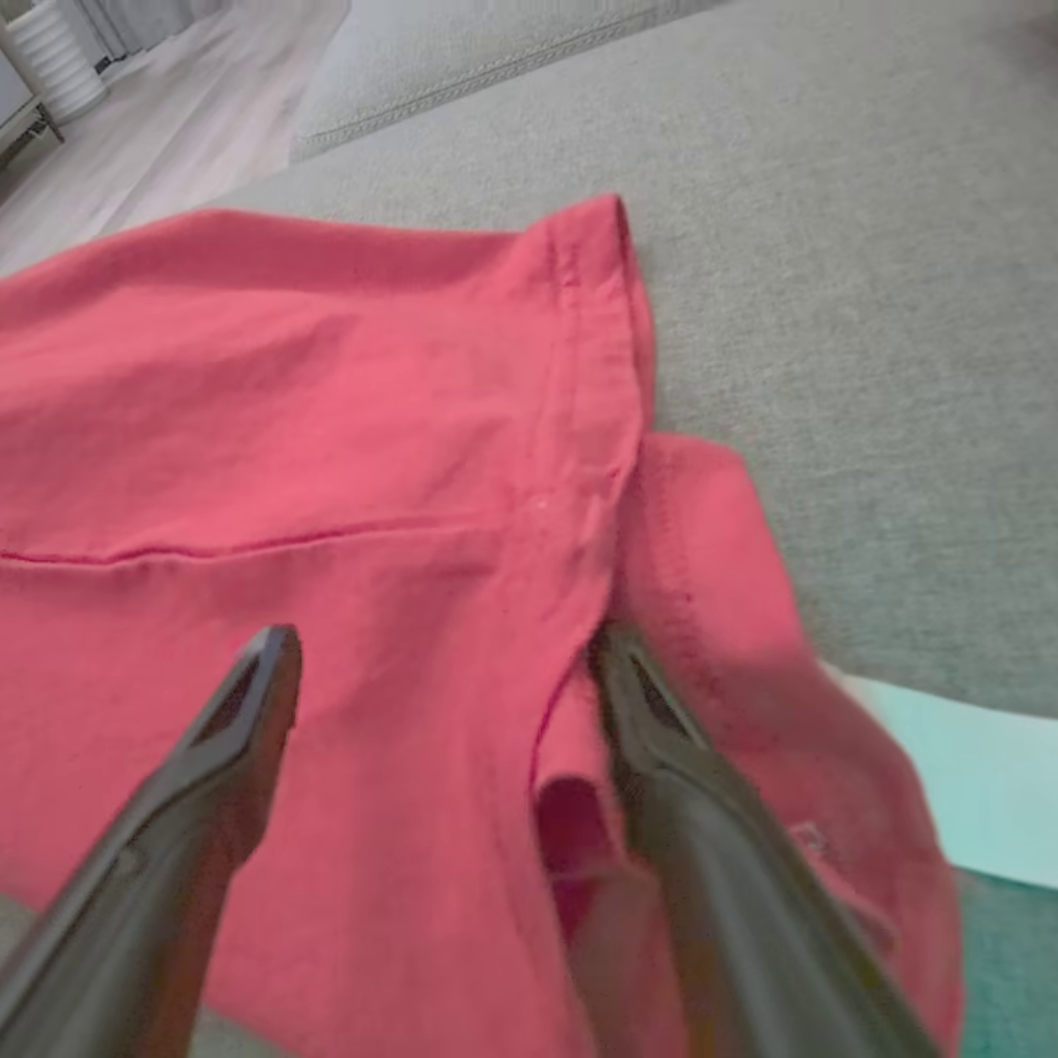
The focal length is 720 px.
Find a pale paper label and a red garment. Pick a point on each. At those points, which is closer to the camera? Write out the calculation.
Pale paper label: at (989, 781), depth ~ 10.6 cm
Red garment: at (153, 443), depth ~ 17.5 cm
Compare the depths: 10.6 < 17.5
Closer to the camera: pale paper label
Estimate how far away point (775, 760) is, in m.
0.111
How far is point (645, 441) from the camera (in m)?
0.143
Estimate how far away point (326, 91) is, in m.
0.545
